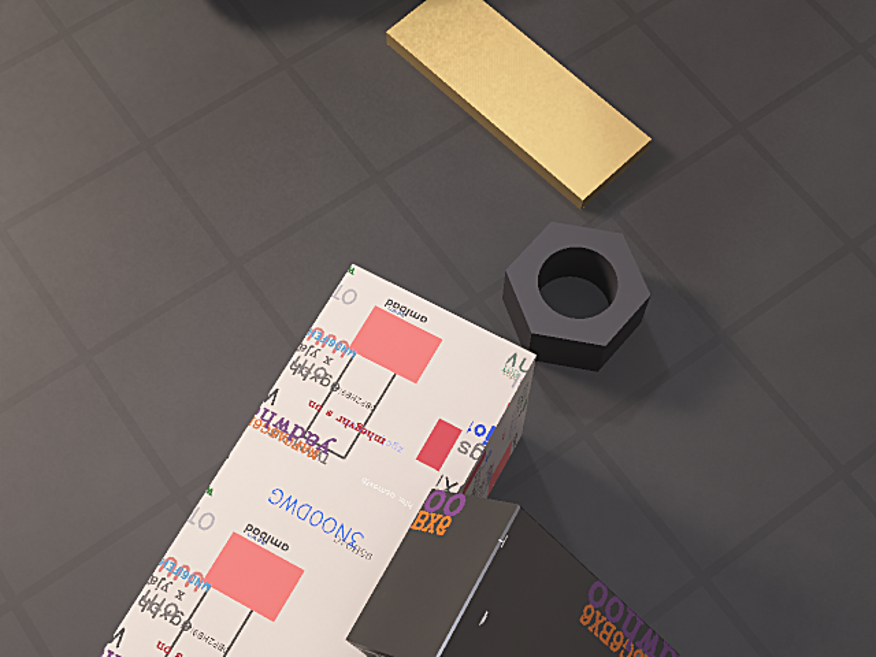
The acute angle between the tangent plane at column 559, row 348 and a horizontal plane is 90°.
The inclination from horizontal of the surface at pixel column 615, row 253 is 1°.
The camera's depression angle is 66°.
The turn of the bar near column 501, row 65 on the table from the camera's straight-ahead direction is 45°.
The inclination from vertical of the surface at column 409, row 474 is 90°.
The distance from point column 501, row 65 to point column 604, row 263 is 9 centimetres.
